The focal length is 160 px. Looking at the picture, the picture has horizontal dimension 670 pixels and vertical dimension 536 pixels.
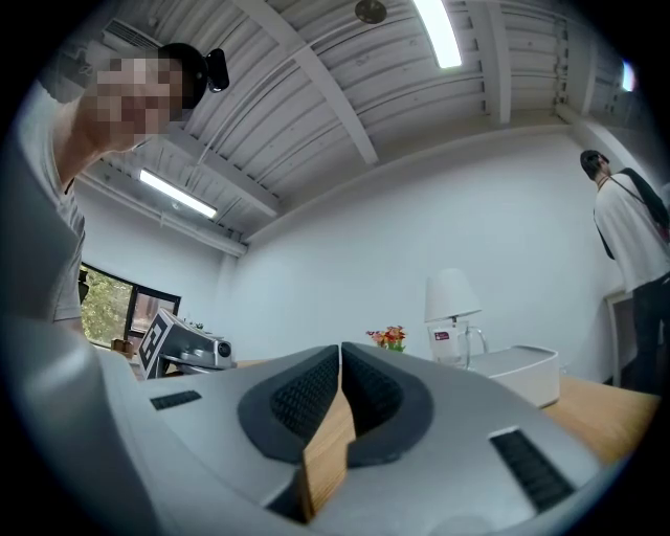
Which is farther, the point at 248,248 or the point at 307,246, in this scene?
the point at 248,248

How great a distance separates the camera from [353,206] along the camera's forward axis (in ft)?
5.418

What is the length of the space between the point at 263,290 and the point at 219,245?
1.499 meters

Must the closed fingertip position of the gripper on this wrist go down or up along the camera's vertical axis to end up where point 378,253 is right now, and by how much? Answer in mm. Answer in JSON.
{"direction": "up", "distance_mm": 165}

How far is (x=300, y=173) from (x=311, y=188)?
270mm

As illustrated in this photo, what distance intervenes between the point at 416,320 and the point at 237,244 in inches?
128.31

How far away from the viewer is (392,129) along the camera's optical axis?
1.342m

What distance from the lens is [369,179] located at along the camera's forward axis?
1638mm

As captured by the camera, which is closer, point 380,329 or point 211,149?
point 380,329

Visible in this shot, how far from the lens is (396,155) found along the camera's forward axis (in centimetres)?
139.8

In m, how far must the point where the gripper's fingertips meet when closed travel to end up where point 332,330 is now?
1.379

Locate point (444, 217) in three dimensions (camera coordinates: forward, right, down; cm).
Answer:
(110.5, 88.0, -40.3)

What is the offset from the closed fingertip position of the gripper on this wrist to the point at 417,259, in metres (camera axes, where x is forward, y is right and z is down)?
(1.052, 0.643, -0.112)

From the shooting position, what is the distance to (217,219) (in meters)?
2.662

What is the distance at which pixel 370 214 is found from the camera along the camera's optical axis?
150.6 centimetres

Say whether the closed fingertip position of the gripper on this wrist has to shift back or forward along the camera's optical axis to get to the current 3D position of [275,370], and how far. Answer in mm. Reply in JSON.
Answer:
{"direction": "back", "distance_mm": 42}

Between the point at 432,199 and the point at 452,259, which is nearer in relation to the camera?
the point at 452,259

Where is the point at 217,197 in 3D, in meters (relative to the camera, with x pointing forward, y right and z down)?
(2.169, -2.019, -1.176)

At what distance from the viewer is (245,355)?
1.974 m

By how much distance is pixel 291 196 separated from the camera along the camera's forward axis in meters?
2.265

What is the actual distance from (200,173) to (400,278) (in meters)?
2.968

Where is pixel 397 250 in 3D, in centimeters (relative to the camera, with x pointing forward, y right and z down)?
(126.6, 51.1, -13.3)

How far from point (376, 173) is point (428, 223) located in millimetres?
843

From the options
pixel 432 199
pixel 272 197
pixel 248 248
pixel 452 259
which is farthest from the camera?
pixel 248 248

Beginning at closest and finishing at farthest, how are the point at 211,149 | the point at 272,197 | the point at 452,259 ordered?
the point at 452,259
the point at 211,149
the point at 272,197

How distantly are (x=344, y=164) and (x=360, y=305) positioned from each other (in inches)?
66.44

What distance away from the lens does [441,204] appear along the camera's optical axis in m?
1.140
